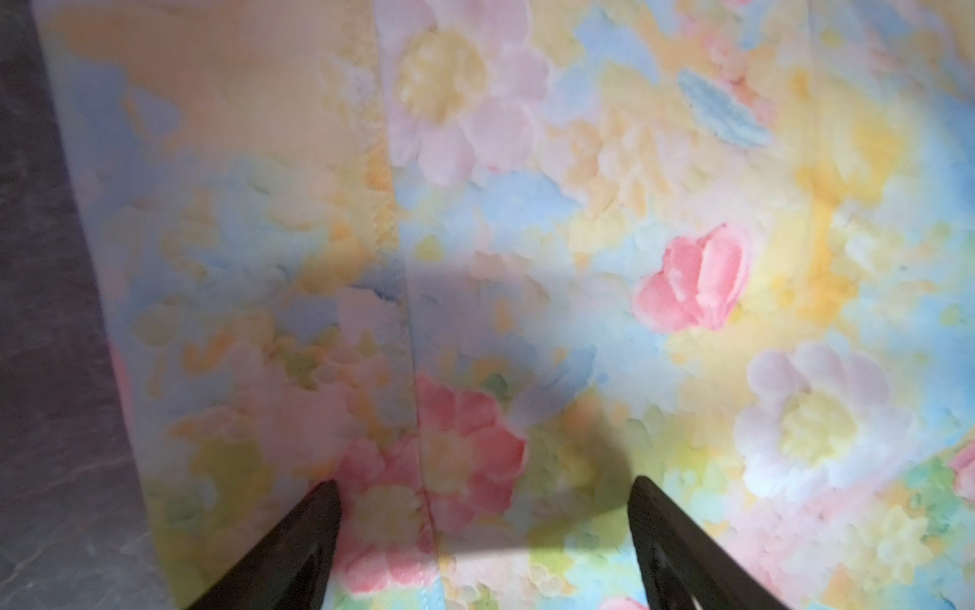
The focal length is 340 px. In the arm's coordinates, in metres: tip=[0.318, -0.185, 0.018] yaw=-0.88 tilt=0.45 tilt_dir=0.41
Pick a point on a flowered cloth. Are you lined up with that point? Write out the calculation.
Flowered cloth: pixel (502, 255)
Going straight down, the gripper lands at: (478, 490)
Error right in the picture ≈ 0.006 m
Error up in the picture ≈ 0.062 m
Picture right, in the arm's axes = (cos(yaw), sin(yaw)) = (cos(-0.88), sin(-0.88)) = (0.637, -0.771)
Picture up, in the arm's axes = (-sin(yaw), cos(yaw)) = (0.771, 0.637)
Move = error right × picture right + error up × picture up = 0.006 × (0.637, -0.771) + 0.062 × (0.771, 0.637) = (0.052, 0.035) m
Goal = tip + move = (0.318, -0.185) + (0.052, 0.035) = (0.370, -0.150) m
Distance to move = √(0.052² + 0.035²) = 0.063 m
Lined up (within 0.02 m)? 0.063 ≥ 0.02, so no
